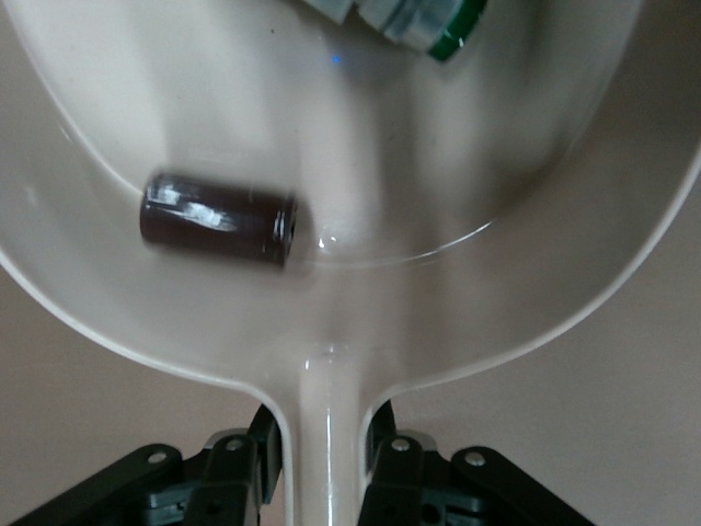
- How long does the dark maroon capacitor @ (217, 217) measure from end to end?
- 2.3 inches
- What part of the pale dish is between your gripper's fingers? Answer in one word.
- Handle
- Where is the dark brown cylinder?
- In the pale dish
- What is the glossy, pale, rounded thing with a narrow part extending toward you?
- It is a shallow dish or pan with a handle.
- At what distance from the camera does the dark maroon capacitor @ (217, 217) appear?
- 6.6 inches
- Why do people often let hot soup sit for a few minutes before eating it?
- They let it cool so that it doesn't burn their mouths.
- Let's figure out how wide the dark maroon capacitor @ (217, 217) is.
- 1.2 inches
